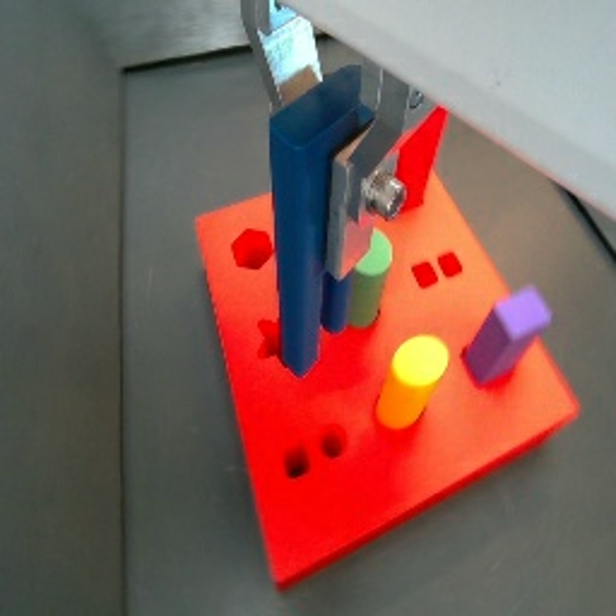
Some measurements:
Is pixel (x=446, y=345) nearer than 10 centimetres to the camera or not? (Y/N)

N

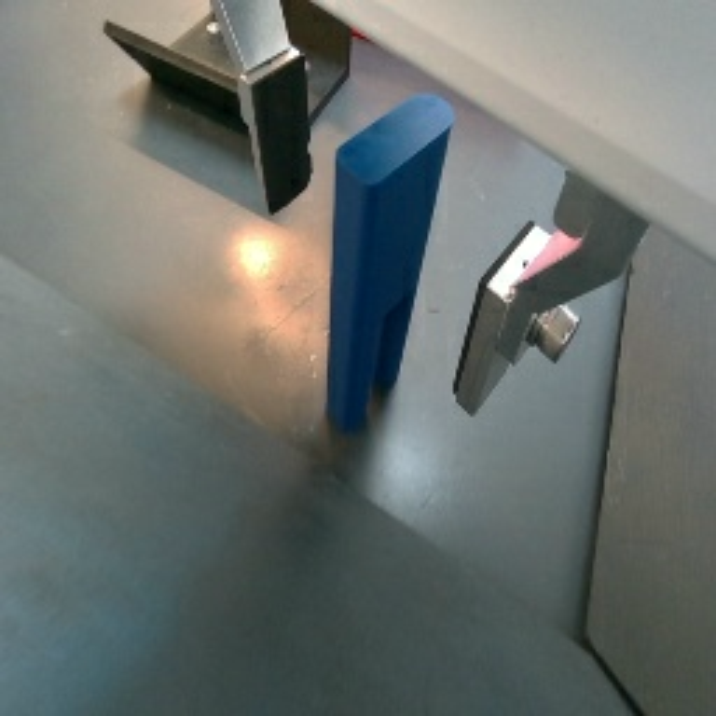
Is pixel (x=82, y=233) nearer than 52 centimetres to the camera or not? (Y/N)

Y

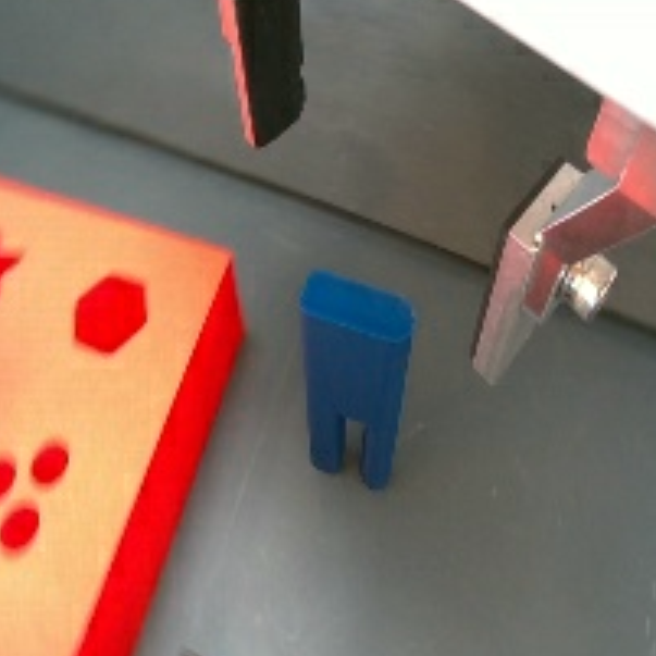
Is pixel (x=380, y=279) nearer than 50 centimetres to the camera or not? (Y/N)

Y

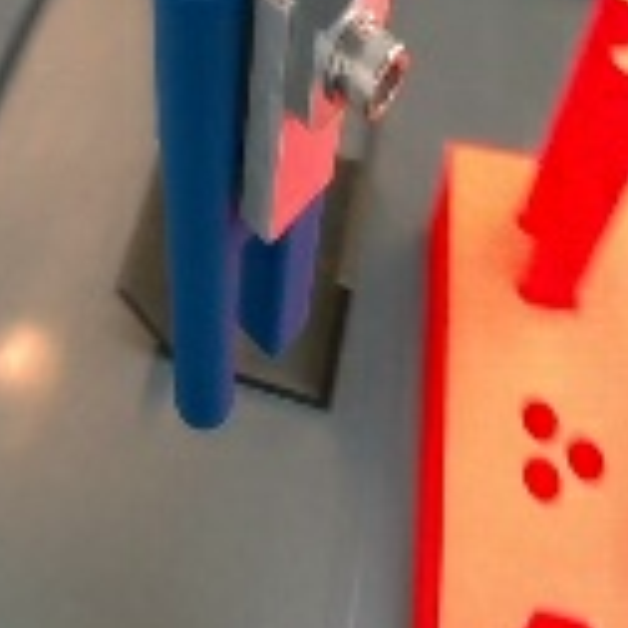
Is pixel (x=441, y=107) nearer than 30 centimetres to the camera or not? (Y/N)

N

